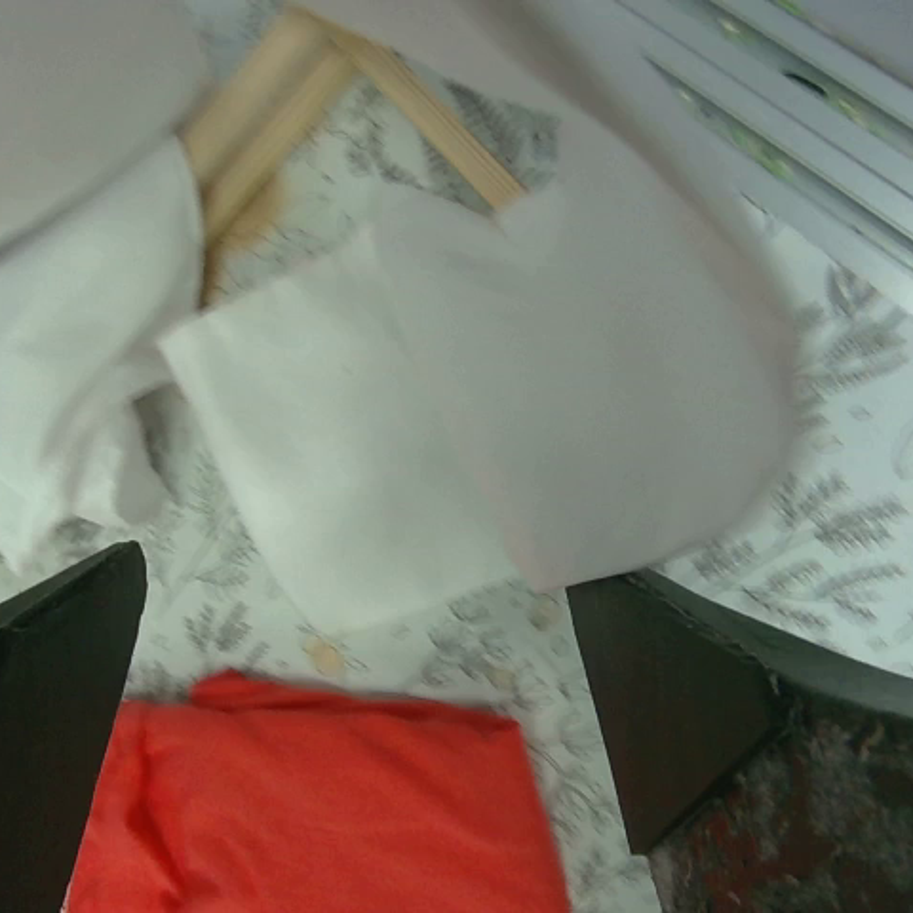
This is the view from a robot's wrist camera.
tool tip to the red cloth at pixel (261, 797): 19 cm
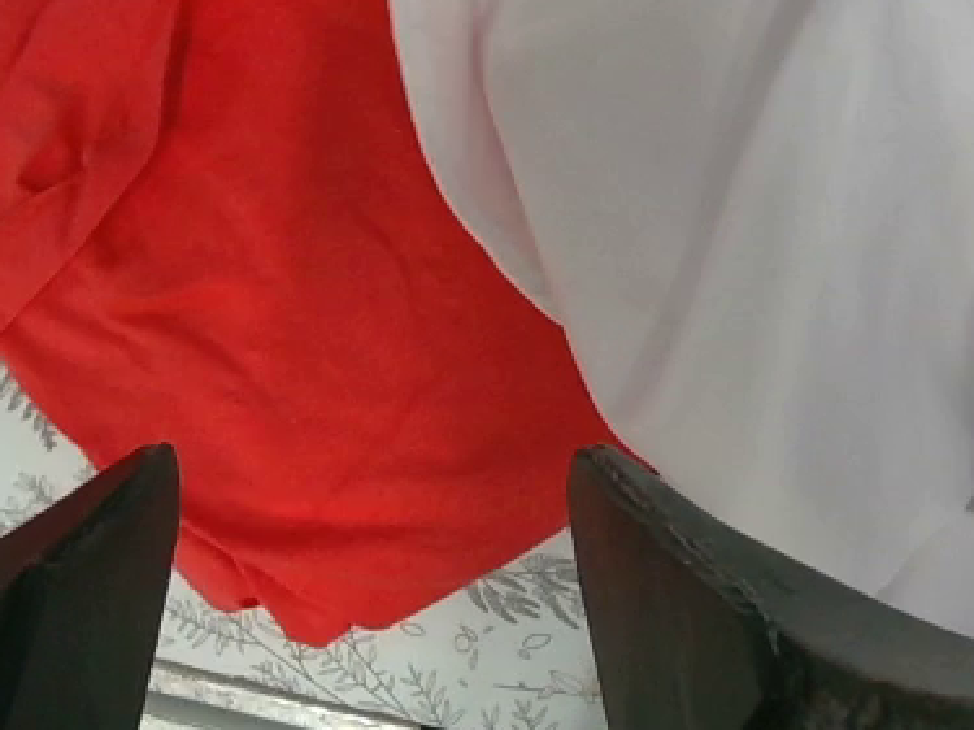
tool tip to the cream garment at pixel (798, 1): 15 cm
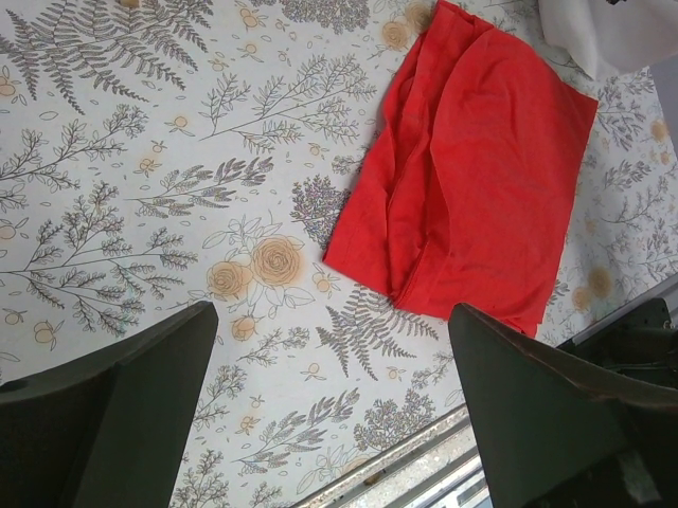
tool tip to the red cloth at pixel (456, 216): 26 cm
